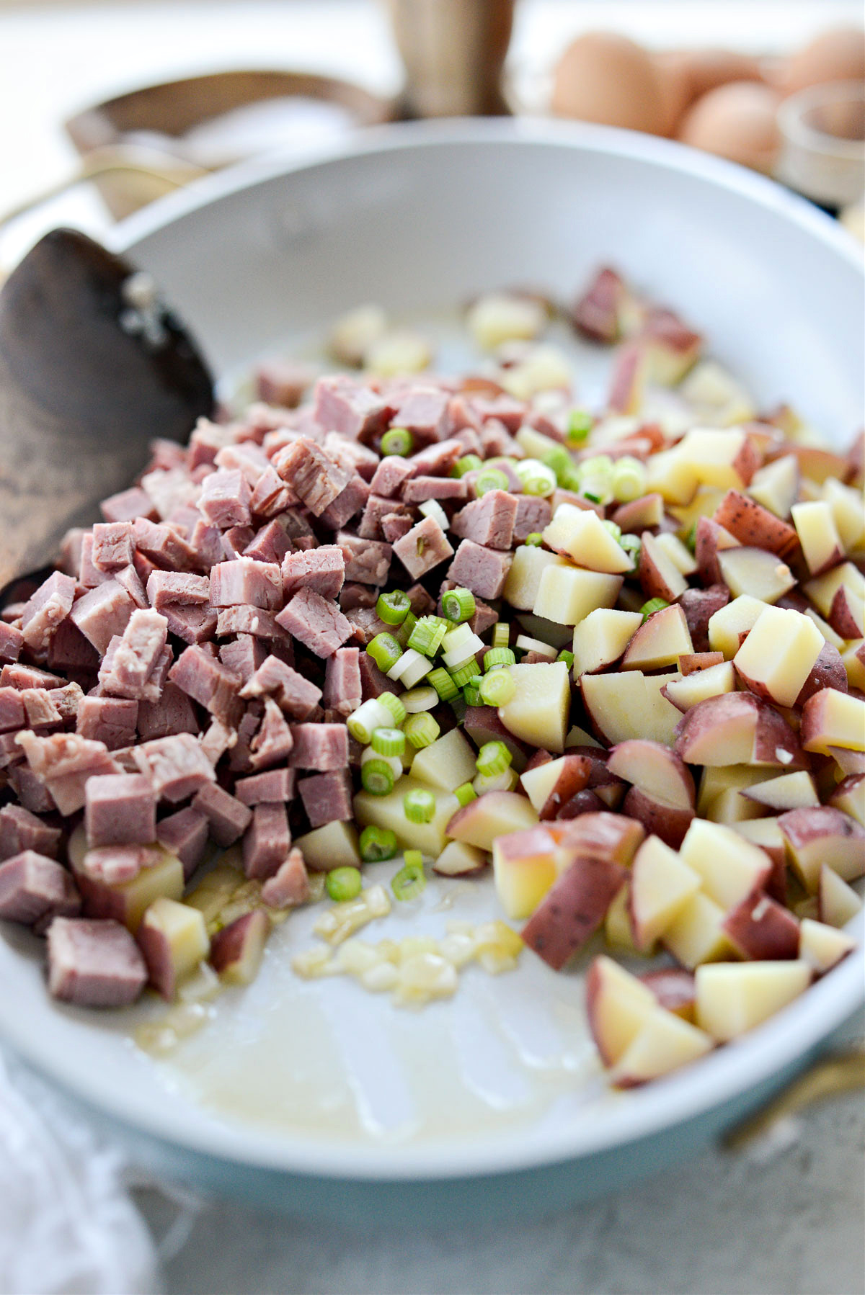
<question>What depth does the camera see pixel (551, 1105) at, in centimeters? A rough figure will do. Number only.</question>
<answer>25</answer>
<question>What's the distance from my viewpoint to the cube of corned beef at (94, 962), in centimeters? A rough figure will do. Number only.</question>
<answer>25</answer>
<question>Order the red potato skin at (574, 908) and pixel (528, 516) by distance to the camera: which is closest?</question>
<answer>red potato skin at (574, 908)</answer>
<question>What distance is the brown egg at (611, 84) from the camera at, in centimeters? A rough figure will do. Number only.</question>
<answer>49</answer>
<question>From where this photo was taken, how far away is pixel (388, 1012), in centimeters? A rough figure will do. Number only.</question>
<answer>26</answer>
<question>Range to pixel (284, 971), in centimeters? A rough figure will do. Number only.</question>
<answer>27</answer>
